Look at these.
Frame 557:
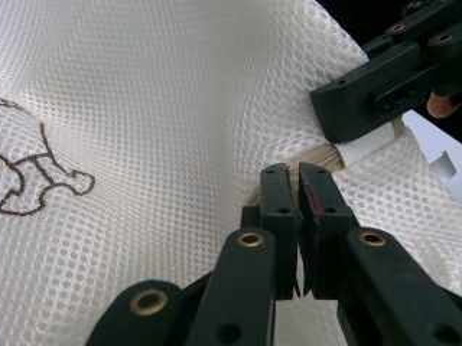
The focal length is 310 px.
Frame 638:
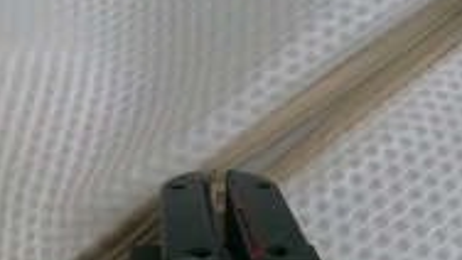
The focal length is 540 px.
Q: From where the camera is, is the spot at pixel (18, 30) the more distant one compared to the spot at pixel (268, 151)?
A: yes
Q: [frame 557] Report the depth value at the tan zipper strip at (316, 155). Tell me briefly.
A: The tan zipper strip at (316, 155) sits about 0.114 meters away.
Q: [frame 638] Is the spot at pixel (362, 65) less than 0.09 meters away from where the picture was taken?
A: no
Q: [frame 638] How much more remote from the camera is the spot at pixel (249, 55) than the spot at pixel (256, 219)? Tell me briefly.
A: by 0.045 meters
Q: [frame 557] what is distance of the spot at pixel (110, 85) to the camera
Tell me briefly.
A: Its depth is about 0.207 meters.
